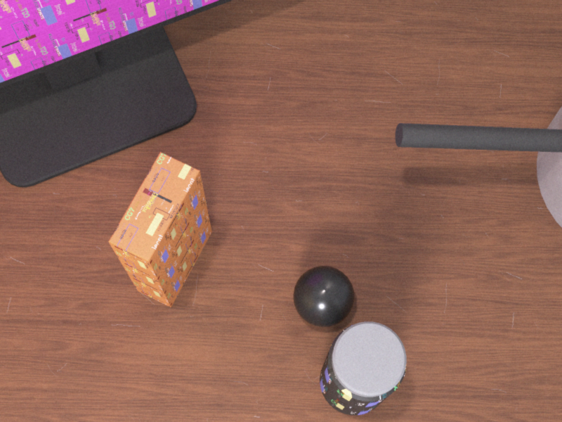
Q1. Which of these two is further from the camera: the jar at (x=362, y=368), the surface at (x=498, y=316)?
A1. Depth comparison of the jar at (x=362, y=368) and the surface at (x=498, y=316): the farther is the surface at (x=498, y=316).

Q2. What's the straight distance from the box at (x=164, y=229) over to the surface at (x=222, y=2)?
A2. Taking depth into account, the box at (x=164, y=229) and the surface at (x=222, y=2) are 302 millimeters apart.

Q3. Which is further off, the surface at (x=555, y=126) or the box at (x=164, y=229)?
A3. Between the surface at (x=555, y=126) and the box at (x=164, y=229), the object deeper in the scene is the surface at (x=555, y=126).

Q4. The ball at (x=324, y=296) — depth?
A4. The range from the camera to the ball at (x=324, y=296) is 855 millimeters.

